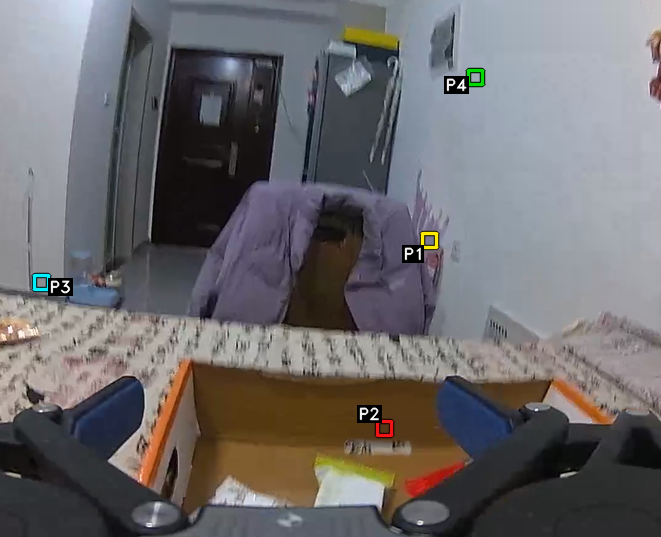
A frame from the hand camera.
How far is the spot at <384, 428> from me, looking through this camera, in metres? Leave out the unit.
0.37
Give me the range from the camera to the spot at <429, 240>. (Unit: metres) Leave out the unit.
2.29
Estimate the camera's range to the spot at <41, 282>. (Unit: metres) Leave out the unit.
2.39
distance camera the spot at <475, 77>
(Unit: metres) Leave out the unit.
1.83
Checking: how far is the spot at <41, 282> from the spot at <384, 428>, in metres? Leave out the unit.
2.69
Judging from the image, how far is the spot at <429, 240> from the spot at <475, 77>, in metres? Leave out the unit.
0.84
